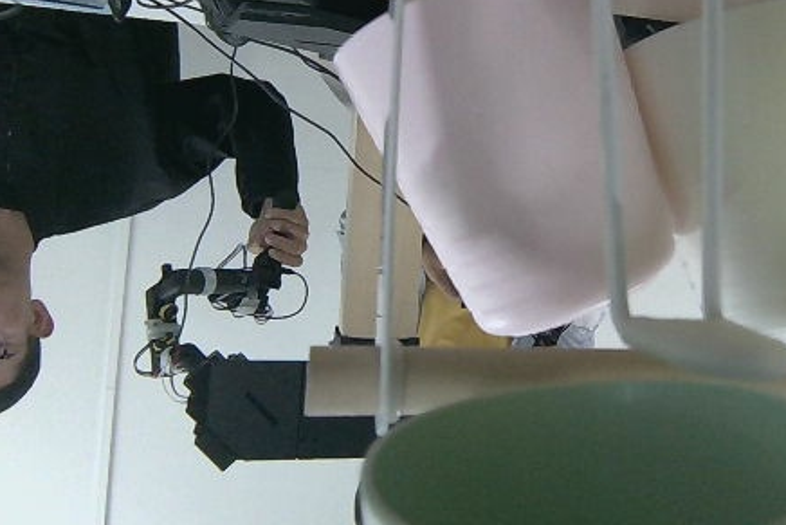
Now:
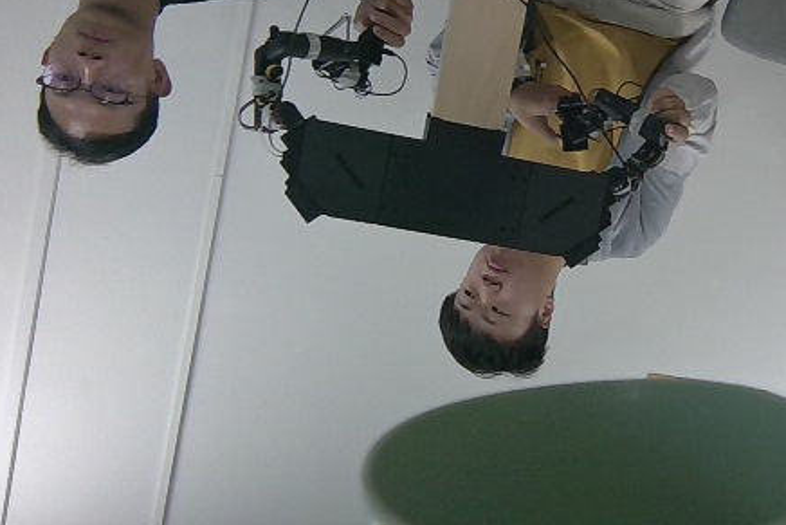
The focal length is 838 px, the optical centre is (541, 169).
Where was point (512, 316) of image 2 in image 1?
hidden
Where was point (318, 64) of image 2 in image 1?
[214, 297]
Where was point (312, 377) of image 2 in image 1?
out of view
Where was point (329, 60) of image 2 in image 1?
[226, 292]
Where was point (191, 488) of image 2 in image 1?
out of view
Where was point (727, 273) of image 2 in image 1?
hidden
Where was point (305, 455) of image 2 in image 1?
out of view
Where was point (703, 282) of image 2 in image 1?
hidden
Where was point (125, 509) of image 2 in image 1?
out of view
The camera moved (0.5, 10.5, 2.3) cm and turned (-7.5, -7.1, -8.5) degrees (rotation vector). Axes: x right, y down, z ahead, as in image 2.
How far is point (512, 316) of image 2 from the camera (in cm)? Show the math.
Match in image 1: hidden, so can't triangulate
Depth by eye: about 131.4 cm
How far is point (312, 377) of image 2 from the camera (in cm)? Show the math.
Match in image 1: out of view, so can't triangulate
Depth by eye: about 241.9 cm
